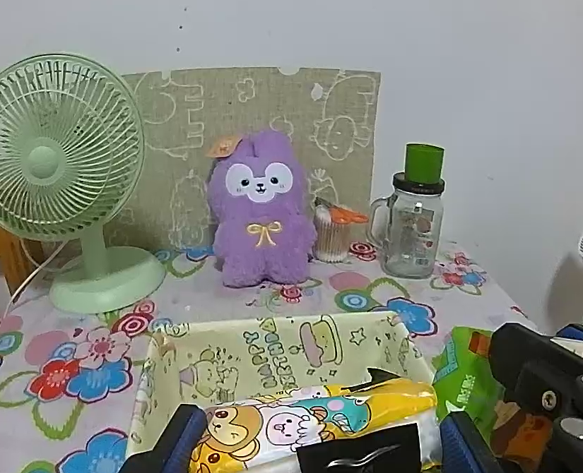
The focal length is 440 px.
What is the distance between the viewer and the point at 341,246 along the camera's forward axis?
64.5cm

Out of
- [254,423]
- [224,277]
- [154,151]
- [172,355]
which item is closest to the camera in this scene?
[254,423]

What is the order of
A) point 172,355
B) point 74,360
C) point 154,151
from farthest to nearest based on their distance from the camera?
1. point 154,151
2. point 74,360
3. point 172,355

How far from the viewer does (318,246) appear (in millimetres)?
646

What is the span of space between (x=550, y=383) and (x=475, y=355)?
45 mm

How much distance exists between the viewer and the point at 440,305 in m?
0.54

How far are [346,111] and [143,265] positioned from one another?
14.85 inches

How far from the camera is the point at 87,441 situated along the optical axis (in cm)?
32.0

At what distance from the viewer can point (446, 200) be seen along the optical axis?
28.50 inches

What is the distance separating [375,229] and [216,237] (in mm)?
231

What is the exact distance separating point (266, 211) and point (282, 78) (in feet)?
0.69

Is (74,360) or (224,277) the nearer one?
(74,360)

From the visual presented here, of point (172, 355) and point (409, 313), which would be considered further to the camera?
point (409, 313)

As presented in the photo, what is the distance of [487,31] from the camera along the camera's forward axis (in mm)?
616

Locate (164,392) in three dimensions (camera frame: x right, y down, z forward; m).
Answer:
(-0.093, 0.109, 0.289)

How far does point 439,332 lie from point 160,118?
49.1 cm

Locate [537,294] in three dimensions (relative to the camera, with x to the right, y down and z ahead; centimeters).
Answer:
(52.9, 11.2, 82.7)

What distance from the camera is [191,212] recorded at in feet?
2.23

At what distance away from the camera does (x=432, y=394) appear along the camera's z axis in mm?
108

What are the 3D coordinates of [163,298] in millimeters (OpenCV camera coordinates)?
(-167, 78, 547)

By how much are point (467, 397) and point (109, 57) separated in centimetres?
64.2

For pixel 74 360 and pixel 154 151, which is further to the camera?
pixel 154 151

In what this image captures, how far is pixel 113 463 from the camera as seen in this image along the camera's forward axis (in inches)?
11.80
